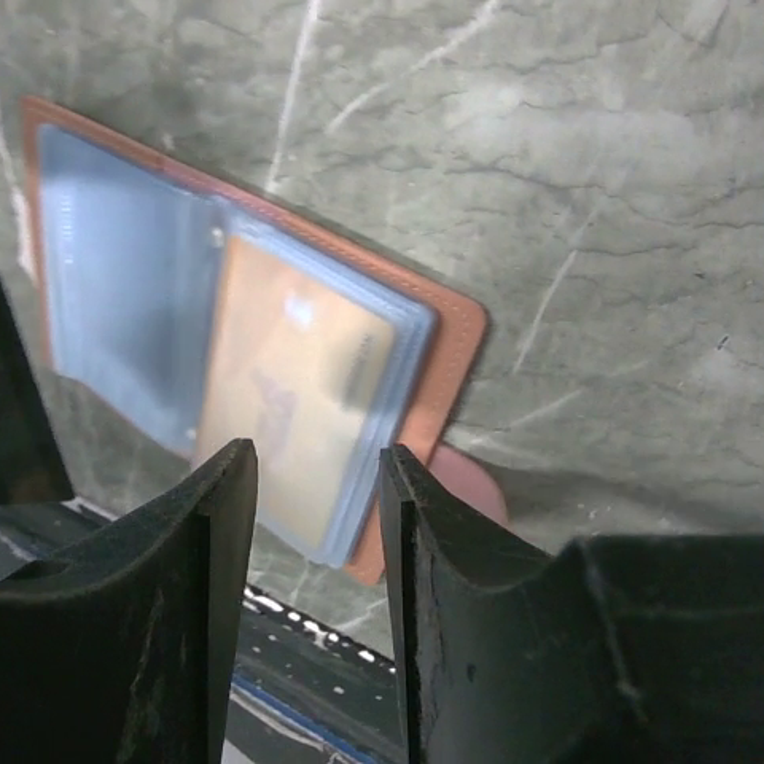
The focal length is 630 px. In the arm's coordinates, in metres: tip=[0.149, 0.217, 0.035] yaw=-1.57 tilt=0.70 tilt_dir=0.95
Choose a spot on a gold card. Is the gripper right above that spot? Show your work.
Gold card: pixel (300, 357)
Spot straight below the gripper: (369, 414)
Offset right in the picture ≈ -0.022 m
Offset up in the picture ≈ 0.010 m
Picture right, in the arm's axes = (cos(yaw), sin(yaw)) = (cos(-1.57), sin(-1.57)) = (0.001, -1.000)
Picture up, in the arm's axes = (-sin(yaw), cos(yaw)) = (1.000, 0.001)
Move = offset right × picture right + offset up × picture up = -0.022 × (0.001, -1.000) + 0.010 × (1.000, 0.001) = (0.010, 0.022) m
Target = tip + move = (0.149, 0.217) + (0.010, 0.022) = (0.159, 0.239) m
Length of the move = √(0.010² + 0.022²) = 0.024 m
Lined up (within 0.02 m)? 0.024 ≥ 0.02, so no
